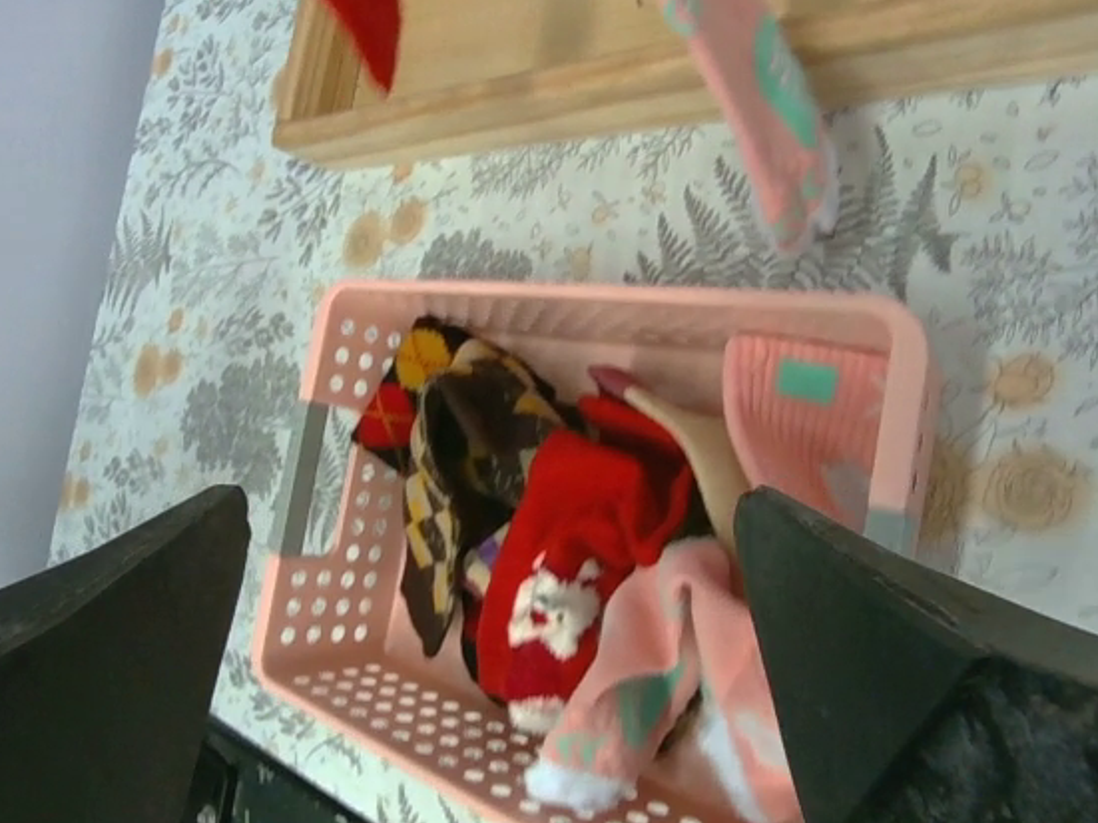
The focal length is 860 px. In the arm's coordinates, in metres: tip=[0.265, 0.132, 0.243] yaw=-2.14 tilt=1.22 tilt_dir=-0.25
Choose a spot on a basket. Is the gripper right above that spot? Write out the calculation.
Basket: at (343, 666)
Where the gripper would land: (910, 546)
Gap right in the image ≈ -0.280 m
Gap up in the image ≈ -0.053 m
Image right, in the arm's axes = (cos(yaw), sin(yaw)) = (cos(-2.14), sin(-2.14)) = (-0.539, -0.842)
Image up, in the arm's axes = (-sin(yaw), cos(yaw)) = (0.842, -0.539)
Move = gap right · image right + gap up · image up = -0.280 · (-0.539, -0.842) + (-0.053) · (0.842, -0.539) = (0.106, 0.264) m
New position = tip + move = (0.265, 0.132) + (0.106, 0.264) = (0.371, 0.396) m
Length of the move = √(0.106² + 0.264²) = 0.284 m
Lined up (within 0.02 m)? 0.284 ≥ 0.02, so no
